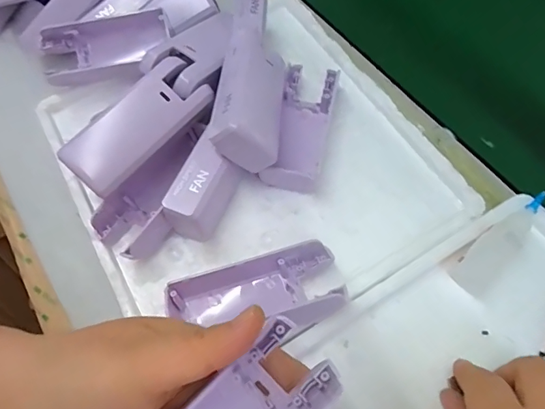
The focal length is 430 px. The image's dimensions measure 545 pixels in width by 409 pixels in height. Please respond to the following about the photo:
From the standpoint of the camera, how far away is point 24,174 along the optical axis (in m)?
0.550

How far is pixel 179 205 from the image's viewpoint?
0.904ft

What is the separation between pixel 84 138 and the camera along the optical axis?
278 millimetres

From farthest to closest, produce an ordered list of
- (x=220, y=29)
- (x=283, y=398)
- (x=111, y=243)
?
(x=220, y=29) > (x=111, y=243) > (x=283, y=398)

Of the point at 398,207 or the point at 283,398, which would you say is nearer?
the point at 283,398

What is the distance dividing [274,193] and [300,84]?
0.104 meters

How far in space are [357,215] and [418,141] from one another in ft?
0.251

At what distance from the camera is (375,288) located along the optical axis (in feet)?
0.923

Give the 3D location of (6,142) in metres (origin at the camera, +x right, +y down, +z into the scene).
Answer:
(-0.325, -0.075, 0.525)

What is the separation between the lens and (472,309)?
27.5 centimetres

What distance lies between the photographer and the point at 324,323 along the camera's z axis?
0.275 meters

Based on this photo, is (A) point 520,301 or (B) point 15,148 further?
(B) point 15,148

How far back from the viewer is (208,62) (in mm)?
311

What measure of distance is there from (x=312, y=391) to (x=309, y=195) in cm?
15.5

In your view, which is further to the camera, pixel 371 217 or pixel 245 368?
pixel 371 217

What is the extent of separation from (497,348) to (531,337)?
0.023m

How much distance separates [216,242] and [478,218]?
7.28 inches

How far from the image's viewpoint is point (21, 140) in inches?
20.73

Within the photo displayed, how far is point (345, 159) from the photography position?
1.081 ft

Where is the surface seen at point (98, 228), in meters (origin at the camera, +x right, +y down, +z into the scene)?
(-0.122, 0.017, 0.302)

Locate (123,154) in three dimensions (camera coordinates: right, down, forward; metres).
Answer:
(-0.098, -0.033, 0.283)

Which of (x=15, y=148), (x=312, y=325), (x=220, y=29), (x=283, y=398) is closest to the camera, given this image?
(x=283, y=398)

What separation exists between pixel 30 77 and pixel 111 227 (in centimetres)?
27.4
